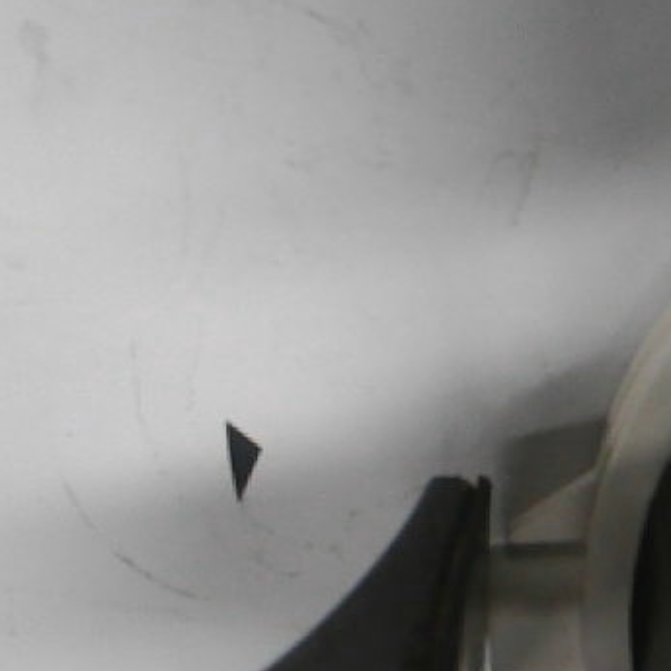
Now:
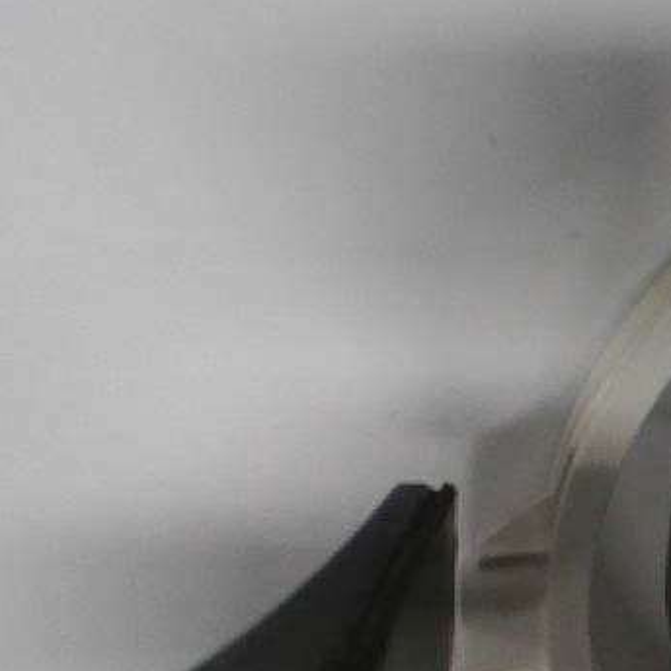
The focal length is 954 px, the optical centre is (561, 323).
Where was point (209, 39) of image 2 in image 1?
out of view
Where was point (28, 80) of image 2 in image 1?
out of view
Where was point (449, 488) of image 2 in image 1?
on the gripper
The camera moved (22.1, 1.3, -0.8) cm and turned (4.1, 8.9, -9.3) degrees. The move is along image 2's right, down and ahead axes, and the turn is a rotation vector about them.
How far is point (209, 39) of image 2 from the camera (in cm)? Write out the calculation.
Same point in image 1: out of view, so can't triangulate
Estimated depth ≈ 13.4 cm
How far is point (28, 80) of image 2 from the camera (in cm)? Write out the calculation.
Same point in image 1: out of view, so can't triangulate
Estimated depth ≈ 13.4 cm
